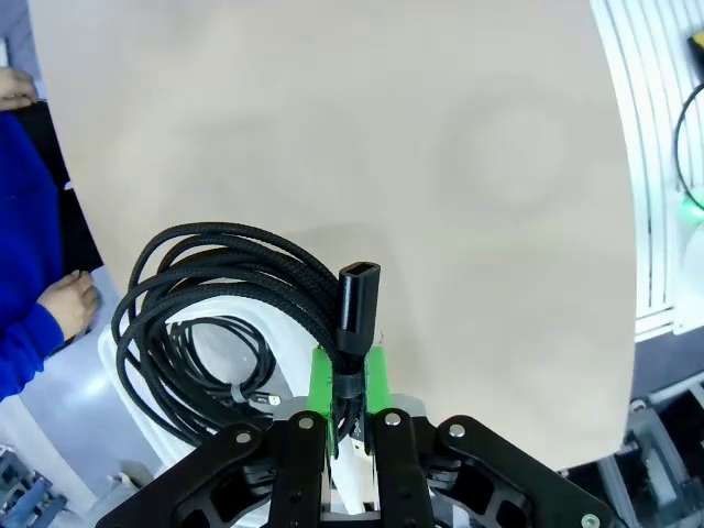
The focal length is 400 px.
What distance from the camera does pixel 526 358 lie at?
1.328 ft

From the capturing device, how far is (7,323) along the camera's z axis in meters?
0.441

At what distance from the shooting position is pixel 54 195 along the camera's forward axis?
1.720 feet

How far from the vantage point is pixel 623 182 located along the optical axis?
0.316 meters

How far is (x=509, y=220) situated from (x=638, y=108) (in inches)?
11.53

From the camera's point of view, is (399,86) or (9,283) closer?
(399,86)

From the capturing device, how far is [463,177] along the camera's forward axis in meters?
0.343

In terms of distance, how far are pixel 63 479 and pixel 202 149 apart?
383.9 centimetres

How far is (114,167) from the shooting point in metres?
0.389

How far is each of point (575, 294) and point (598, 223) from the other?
0.078 m

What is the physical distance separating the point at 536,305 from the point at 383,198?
191 millimetres

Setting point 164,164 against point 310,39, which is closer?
point 310,39

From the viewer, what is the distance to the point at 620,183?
1.040ft

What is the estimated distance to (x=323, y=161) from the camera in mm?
356

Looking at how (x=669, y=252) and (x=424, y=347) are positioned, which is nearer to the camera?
(x=424, y=347)

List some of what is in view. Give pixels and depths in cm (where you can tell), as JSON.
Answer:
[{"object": "smooth glossy black plug", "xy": [358, 308], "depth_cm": 13.1}, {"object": "coiled cable", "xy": [220, 297]}]

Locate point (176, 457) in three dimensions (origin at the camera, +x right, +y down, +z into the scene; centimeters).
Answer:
(-20.7, 22.1, 40.7)

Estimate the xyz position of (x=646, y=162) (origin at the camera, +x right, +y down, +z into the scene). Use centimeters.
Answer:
(40.5, -14.9, 42.6)
